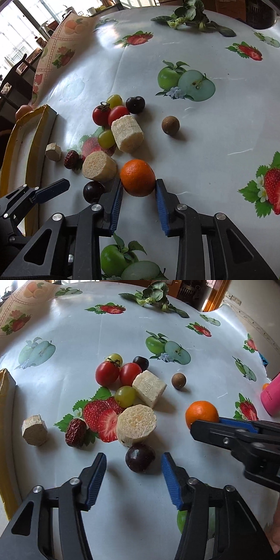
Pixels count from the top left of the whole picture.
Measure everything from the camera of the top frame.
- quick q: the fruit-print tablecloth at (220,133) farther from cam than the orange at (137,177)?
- yes
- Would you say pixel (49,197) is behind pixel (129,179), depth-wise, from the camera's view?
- yes
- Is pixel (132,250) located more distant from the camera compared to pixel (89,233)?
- yes
